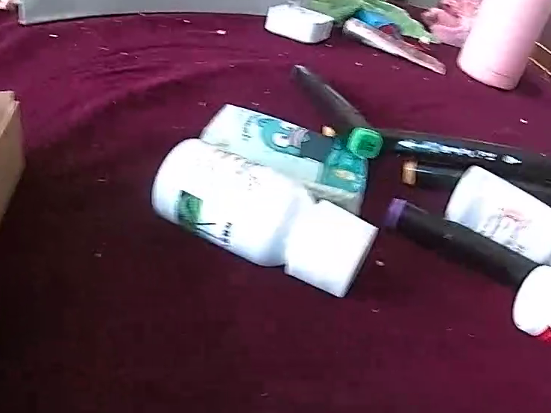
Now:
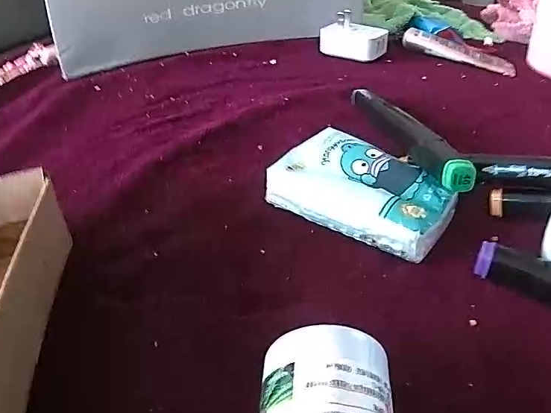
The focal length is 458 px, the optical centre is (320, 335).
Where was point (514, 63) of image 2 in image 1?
[445, 63]
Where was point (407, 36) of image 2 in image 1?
[349, 25]
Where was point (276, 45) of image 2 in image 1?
[226, 17]
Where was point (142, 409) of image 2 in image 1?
[82, 310]
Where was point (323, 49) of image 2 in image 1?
[269, 27]
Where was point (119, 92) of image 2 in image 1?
[74, 42]
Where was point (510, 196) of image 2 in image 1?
[422, 168]
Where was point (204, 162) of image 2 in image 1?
[151, 111]
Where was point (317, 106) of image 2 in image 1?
[258, 75]
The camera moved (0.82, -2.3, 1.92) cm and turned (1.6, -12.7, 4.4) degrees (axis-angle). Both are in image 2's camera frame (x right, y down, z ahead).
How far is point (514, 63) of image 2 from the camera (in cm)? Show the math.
Match in image 1: (445, 63)
Lens distortion: too large to triangulate
Depth by eye ≈ 35.4 cm
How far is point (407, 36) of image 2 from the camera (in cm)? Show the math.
Match in image 1: (349, 25)
Lens distortion: too large to triangulate
Depth by eye ≈ 34.0 cm
